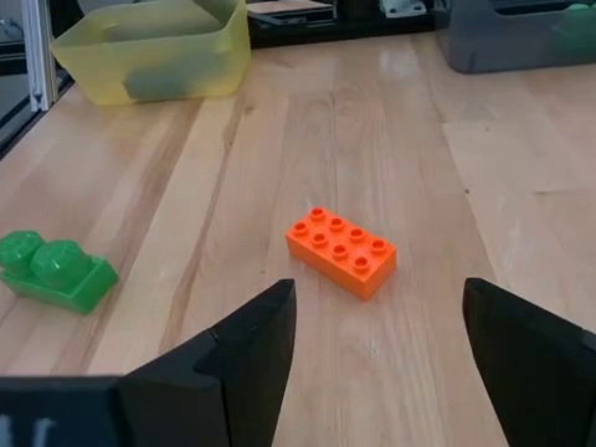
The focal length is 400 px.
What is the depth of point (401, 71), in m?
0.425
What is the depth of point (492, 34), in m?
0.371
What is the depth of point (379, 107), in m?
0.379
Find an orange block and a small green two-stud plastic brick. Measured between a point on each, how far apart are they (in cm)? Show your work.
Orange block: at (350, 255), depth ≈ 23.1 cm
Small green two-stud plastic brick: at (52, 273), depth ≈ 22.7 cm
Gap across the image ≈ 17.0 cm
Depth gap = 23.1 − 22.7 = 0.4 cm
Straight-line distance = √(gap across the image² + depth gap²) = √(17.0² + 0.4²) = 17.0 cm
